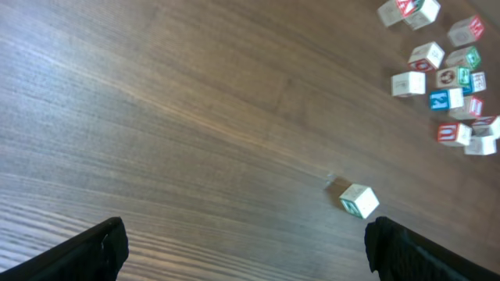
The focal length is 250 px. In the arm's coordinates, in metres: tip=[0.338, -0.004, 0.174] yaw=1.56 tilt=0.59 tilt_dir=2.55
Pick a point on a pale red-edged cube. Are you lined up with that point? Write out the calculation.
Pale red-edged cube: pixel (454, 132)
Where the gripper would land: (188, 177)
Error right in the picture ≈ 0.398 m
Error up in the picture ≈ 0.060 m
Picture right, in the arm's axes = (cos(yaw), sin(yaw)) = (cos(1.56), sin(1.56)) = (0.011, 1.000)
Picture up, in the arm's axes = (-sin(yaw), cos(yaw)) = (-1.000, 0.011)
Move = error right * picture right + error up * picture up = 0.398 * (0.011, 1.000) + 0.060 * (-1.000, 0.011) = (-0.056, 0.399) m
New position = tip + move = (0.338, -0.004) + (-0.056, 0.399) = (0.282, 0.395) m
Length of the move = sqrt((-0.056)^2 + 0.399^2) = 0.403 m
Lined up (within 0.02 m)? 0.403 >= 0.02, so no
